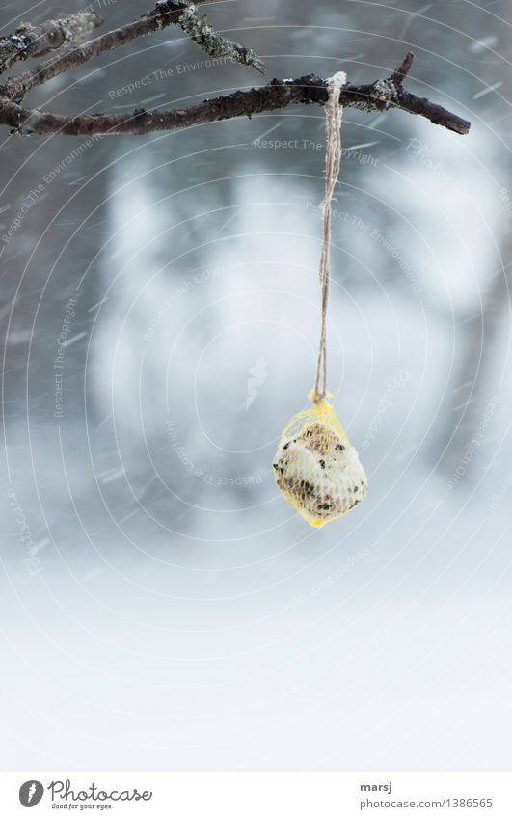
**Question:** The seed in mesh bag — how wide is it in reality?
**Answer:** Around 6.3cm across.

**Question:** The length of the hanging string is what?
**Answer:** 21.8cm or so.

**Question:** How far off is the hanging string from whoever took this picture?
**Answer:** Roughly 84.2cm from the viewpoint.

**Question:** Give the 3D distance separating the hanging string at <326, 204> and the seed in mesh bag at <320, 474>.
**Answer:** That's roughly 18.5cm.

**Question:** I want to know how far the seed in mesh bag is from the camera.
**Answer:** Close to 86.5cm.

